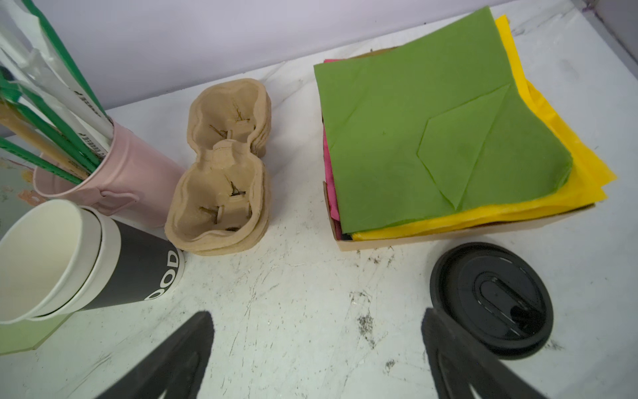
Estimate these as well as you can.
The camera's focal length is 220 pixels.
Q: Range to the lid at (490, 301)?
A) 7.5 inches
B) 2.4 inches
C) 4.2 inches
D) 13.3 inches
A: A
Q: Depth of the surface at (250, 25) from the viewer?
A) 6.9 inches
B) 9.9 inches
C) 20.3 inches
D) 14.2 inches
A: D
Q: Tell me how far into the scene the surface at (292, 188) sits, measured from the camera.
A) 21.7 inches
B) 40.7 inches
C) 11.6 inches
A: C
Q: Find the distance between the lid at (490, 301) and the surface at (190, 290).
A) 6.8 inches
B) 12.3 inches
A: B
